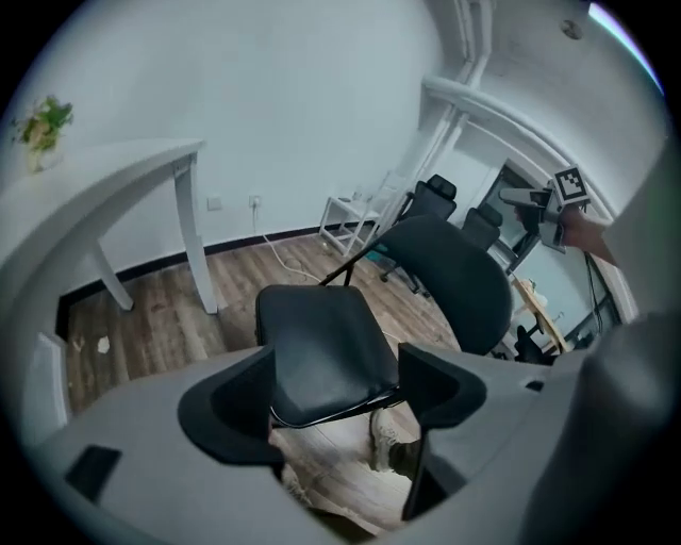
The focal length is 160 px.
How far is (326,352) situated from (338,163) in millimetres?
1410

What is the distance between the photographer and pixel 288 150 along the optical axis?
867mm

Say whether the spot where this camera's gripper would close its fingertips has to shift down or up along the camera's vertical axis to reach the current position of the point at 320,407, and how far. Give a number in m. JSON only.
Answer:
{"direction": "down", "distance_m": 0.250}

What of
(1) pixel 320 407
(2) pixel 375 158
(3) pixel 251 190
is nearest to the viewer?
(1) pixel 320 407

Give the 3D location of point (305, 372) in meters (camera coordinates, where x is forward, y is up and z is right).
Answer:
(0.337, -0.242, -0.077)

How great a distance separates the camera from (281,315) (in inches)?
16.55

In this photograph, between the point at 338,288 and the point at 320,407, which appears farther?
the point at 338,288

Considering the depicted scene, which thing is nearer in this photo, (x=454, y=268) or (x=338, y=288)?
(x=454, y=268)

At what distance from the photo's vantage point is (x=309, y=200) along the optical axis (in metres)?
1.311

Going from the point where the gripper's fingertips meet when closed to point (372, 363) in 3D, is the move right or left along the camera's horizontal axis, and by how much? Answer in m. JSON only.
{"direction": "right", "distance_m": 0.091}

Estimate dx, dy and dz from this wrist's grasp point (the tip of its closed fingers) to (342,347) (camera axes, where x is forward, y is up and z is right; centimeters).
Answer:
(31.2, -16.5, 0.2)

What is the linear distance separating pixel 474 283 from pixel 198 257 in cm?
85.2

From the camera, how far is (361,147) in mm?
1256

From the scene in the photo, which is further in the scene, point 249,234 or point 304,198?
point 304,198

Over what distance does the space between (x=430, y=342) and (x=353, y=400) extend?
3.735 ft

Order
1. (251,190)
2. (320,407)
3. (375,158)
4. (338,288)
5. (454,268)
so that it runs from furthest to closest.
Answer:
(375,158) > (251,190) > (338,288) > (454,268) > (320,407)

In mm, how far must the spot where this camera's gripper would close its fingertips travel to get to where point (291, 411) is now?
304

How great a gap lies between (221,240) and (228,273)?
24.8 centimetres

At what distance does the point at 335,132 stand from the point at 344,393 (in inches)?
58.06

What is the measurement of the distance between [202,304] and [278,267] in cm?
55.3

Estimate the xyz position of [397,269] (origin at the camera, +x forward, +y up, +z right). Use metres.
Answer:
(1.797, 0.000, 0.686)

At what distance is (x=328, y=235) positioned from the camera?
64.05 inches

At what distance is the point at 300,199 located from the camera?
1237mm

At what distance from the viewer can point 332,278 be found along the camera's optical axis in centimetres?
58.7

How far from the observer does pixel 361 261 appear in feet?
5.333

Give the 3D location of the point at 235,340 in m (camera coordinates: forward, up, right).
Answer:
(0.666, -0.343, -0.500)

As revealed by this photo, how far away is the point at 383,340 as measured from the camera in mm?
498
